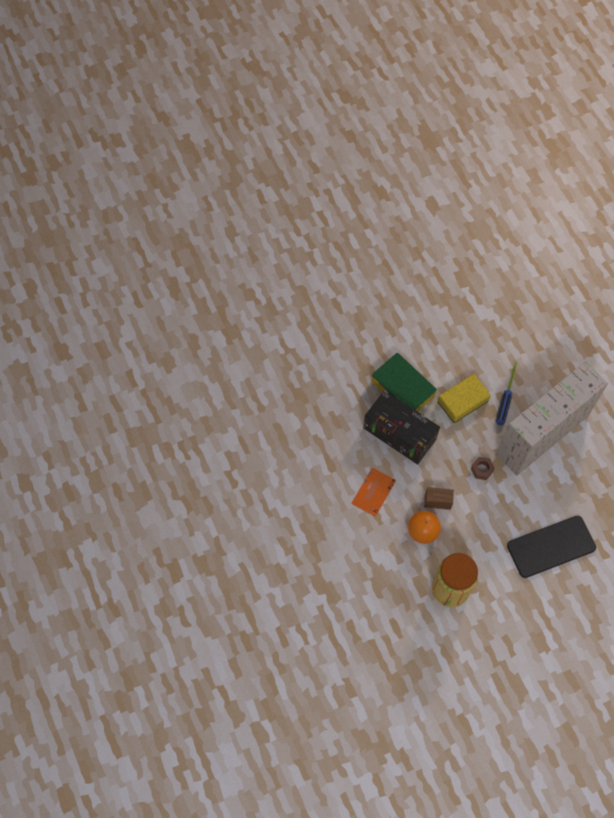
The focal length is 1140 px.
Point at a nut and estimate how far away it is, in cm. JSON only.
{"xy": [484, 462], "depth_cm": 222.4}
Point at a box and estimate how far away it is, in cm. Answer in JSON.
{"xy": [400, 426], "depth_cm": 219.0}
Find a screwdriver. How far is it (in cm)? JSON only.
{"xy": [505, 403], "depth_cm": 226.7}
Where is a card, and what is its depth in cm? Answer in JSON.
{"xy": [373, 491], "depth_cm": 221.0}
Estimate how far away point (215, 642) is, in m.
2.09
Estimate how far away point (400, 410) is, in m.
2.20
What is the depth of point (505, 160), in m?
2.52
